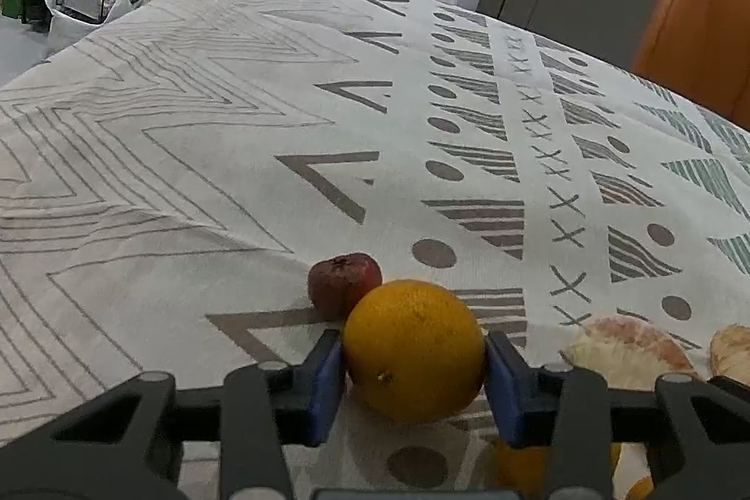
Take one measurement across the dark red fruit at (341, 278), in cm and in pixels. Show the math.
Actual size ≈ 2.5 cm
Edge pixels: (314, 305), (367, 254)
Apparent size = √((367 − 314)² + (305 − 254)²) = 74 px
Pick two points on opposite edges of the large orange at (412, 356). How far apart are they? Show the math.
Actual size ≈ 3.8 cm
Edge pixels: (412, 280), (412, 422)
Apparent size = 422 − 280 = 142 px
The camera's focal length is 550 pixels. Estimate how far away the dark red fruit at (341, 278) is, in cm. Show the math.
Distance from the camera = focal length × actual size ÷ apparent size = 550 × 2.5 ÷ 74 = 18.6 cm
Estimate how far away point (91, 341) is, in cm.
14.4
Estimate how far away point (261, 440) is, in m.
0.07
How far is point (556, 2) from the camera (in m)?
1.57
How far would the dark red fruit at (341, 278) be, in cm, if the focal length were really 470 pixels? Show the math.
Distance from the camera = focal length × actual size ÷ apparent size = 470 × 2.5 ÷ 74 = 15.9 cm
